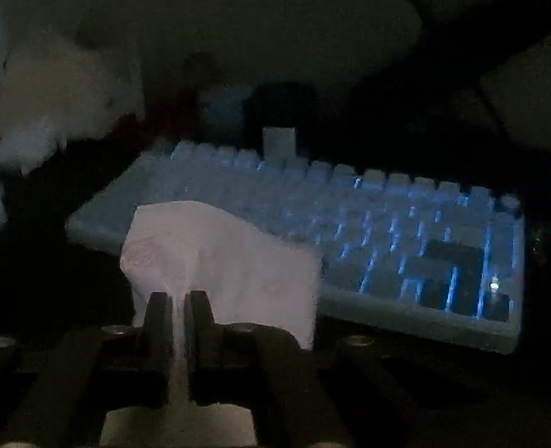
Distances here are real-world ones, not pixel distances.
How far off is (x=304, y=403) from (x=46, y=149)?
470mm

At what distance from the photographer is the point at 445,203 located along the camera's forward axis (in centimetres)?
34.3

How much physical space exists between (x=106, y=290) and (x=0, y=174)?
0.727 feet

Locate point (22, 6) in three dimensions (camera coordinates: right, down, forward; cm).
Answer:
(-34.0, -29.7, 62.4)

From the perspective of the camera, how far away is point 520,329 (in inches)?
10.15

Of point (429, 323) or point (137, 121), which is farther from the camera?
point (137, 121)

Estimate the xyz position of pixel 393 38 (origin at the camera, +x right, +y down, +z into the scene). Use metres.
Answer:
(0.118, -0.172, 0.480)

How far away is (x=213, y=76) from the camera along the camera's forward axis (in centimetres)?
57.6

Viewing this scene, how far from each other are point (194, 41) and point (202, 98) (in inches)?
4.85

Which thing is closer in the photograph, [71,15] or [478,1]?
[478,1]

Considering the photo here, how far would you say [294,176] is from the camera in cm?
38.0

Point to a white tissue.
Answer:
[234, 261]

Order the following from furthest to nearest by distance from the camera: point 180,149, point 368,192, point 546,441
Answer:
point 180,149
point 368,192
point 546,441

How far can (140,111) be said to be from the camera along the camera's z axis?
46.5 centimetres

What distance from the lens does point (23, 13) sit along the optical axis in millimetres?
631

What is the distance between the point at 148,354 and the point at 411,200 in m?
0.285

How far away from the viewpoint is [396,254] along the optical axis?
0.309m

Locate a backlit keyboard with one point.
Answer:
[355, 226]

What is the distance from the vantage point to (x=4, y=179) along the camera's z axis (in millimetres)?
446
